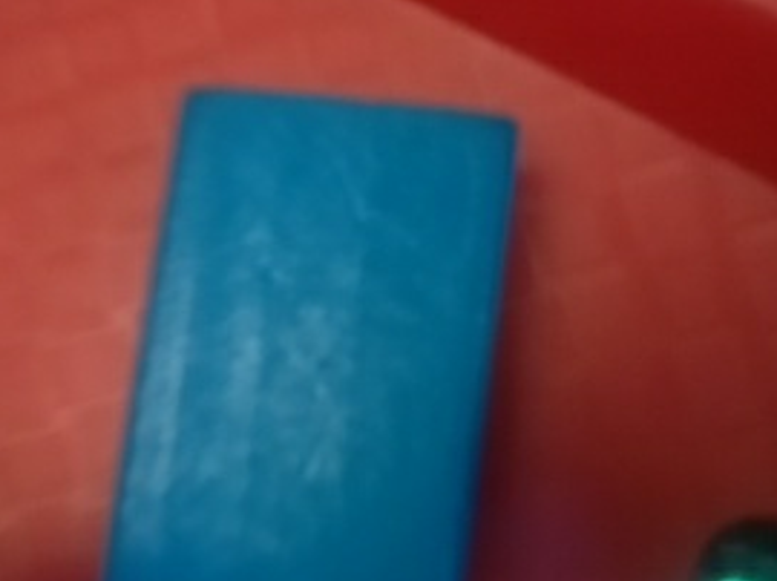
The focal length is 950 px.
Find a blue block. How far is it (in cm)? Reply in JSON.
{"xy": [300, 478], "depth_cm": 8.8}
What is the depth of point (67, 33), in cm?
10.6
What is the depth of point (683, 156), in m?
0.097
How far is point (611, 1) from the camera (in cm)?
9.2
